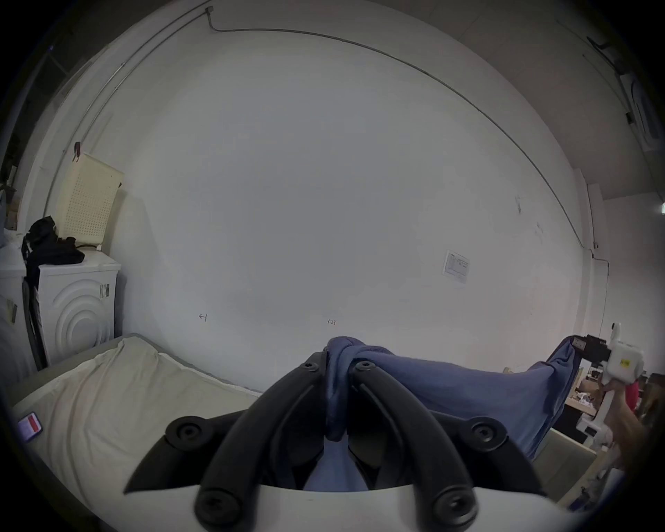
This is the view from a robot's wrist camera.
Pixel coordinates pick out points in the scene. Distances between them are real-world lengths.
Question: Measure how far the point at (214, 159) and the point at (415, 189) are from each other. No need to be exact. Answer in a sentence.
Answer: A straight line from the point at (214, 159) to the point at (415, 189) would be 1.17 meters long.

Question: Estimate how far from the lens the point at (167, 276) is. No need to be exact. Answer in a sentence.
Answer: The point at (167, 276) has a depth from the camera of 0.84 meters.

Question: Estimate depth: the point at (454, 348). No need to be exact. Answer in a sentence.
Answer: The estimated depth of the point at (454, 348) from the camera is 1.10 meters.

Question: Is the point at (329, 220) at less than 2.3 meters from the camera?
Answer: Yes

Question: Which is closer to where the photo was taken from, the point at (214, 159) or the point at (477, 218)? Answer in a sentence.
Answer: Of the point at (214, 159) and the point at (477, 218), nearest the camera position is the point at (214, 159).

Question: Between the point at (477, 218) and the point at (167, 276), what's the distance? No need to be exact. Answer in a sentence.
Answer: The point at (477, 218) and the point at (167, 276) are 1.97 meters apart.

